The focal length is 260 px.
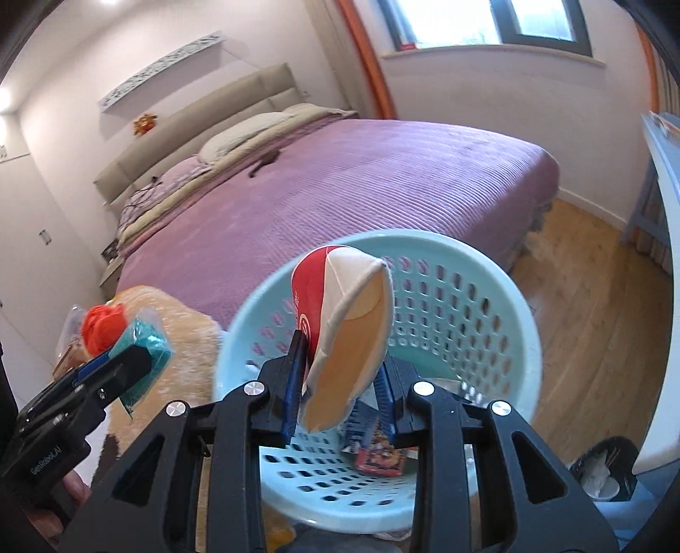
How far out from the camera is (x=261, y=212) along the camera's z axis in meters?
0.82

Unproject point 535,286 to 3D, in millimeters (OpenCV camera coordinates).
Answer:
(765, 39, 816)

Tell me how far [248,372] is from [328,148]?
1115mm

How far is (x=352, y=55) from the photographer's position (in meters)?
1.55

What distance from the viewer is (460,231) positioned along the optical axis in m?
0.51

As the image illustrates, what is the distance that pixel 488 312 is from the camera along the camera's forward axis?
0.20m

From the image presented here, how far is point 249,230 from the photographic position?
0.76 metres

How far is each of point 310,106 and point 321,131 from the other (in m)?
0.38

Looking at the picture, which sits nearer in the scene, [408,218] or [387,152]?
[408,218]

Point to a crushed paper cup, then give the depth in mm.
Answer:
(348,315), 77 mm

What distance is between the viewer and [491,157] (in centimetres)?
64.4

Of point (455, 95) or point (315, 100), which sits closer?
point (455, 95)

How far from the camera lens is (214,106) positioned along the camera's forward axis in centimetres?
153.9

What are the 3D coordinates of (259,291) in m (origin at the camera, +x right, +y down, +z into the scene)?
(-0.083, 0.015, 0.261)

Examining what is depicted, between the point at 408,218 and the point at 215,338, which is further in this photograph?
the point at 408,218

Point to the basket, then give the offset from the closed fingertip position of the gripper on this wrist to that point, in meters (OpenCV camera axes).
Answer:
(468,272), offset (0.112, -0.040, 0.082)

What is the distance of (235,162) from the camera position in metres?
1.35

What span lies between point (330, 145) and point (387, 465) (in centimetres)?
122.1

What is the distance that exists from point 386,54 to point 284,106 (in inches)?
37.09
